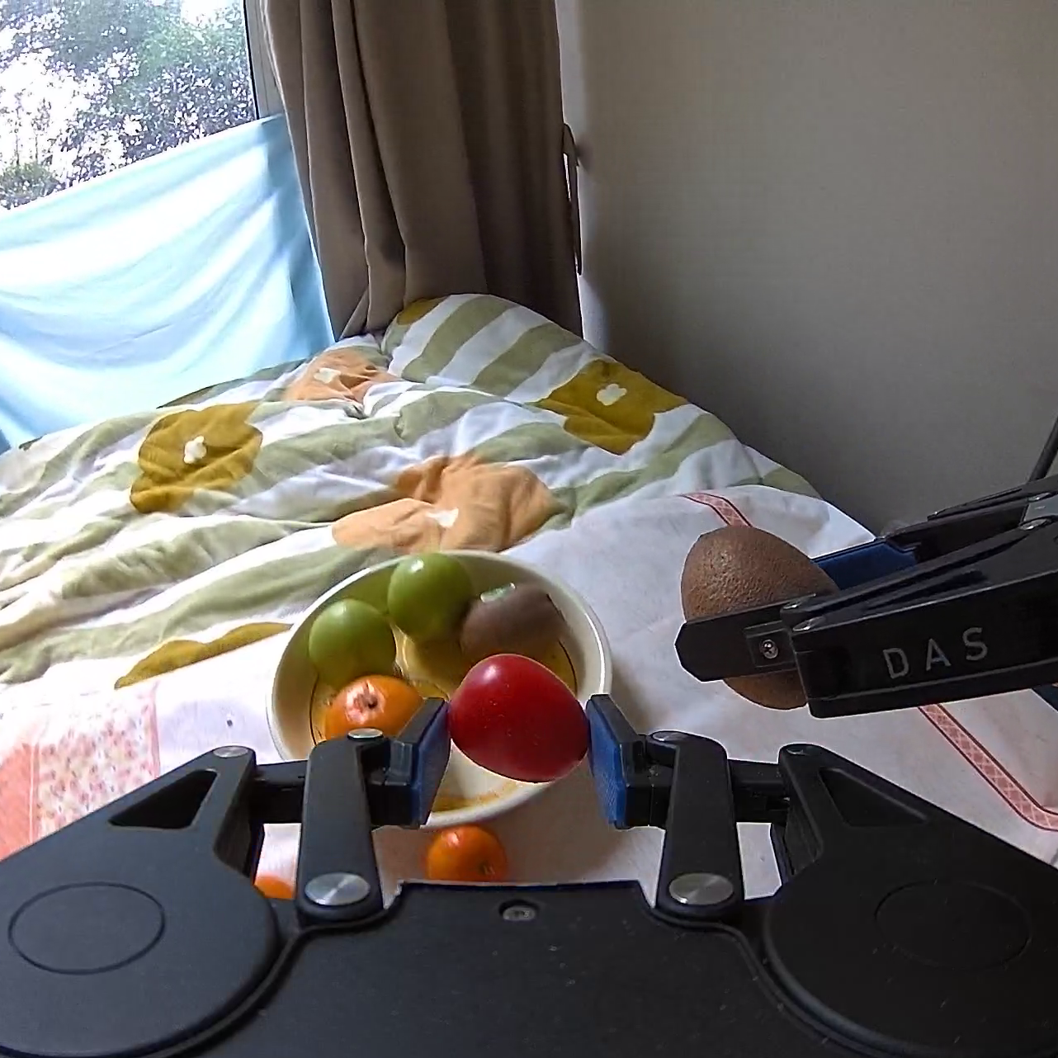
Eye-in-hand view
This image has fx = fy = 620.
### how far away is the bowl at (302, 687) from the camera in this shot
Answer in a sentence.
Along the camera's viewing axis, the bowl at (302, 687) is 35.9 cm out.

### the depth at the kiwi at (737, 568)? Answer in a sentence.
The kiwi at (737, 568) appears at a camera distance of 17.8 cm.

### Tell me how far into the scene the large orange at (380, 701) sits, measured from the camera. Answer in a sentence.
Seen from the camera, the large orange at (380, 701) lies at a depth of 30.7 cm.

